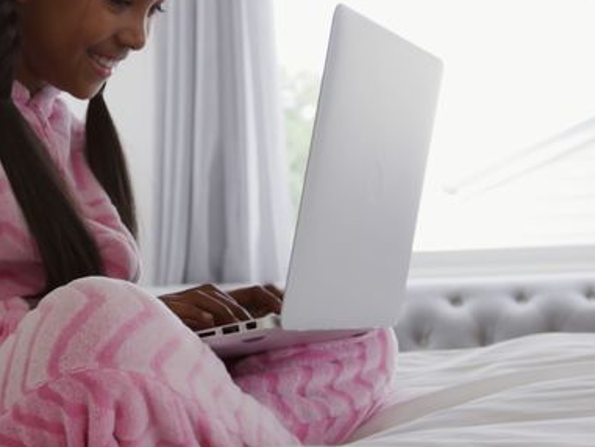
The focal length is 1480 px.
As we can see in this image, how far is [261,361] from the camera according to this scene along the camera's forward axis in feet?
4.00

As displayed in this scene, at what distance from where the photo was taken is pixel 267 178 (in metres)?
4.44

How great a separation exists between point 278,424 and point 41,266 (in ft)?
1.02

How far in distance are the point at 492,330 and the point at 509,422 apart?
278cm

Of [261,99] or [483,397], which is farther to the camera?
[261,99]

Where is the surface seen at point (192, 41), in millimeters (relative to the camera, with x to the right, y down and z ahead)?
(-312, -546, 4423)

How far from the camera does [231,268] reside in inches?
173

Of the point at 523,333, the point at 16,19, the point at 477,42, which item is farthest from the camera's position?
the point at 477,42

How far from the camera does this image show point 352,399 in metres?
1.27

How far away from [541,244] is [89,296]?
3832 mm

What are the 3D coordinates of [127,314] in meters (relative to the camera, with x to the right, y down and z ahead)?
(-0.11, 0.06, 0.97)

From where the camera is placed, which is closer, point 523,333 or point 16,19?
point 16,19

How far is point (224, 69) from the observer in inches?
174

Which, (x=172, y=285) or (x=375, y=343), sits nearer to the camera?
(x=375, y=343)

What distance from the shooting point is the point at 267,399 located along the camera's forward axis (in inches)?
46.2

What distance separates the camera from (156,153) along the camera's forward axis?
4435 mm

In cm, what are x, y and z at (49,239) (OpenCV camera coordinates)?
(-21, 1, 125)

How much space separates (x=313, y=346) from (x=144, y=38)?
15.6 inches

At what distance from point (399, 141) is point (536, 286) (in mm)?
2634

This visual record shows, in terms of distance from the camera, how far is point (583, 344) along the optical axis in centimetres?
180

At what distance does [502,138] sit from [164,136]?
106 cm

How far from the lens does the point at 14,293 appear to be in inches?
50.4

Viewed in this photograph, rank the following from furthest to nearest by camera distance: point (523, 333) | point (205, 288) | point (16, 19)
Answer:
1. point (523, 333)
2. point (16, 19)
3. point (205, 288)
